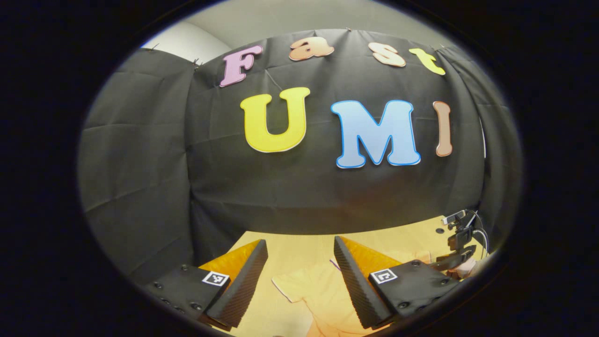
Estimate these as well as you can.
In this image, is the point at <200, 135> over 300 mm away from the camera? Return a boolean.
True
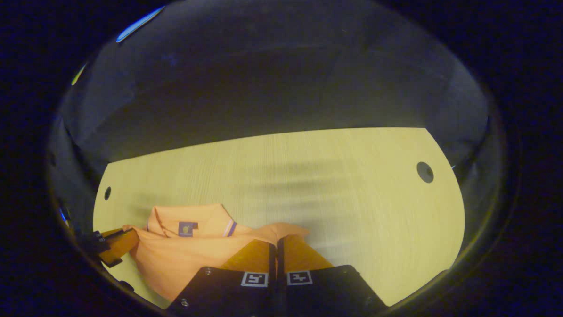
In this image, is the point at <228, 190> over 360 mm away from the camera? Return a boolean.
False
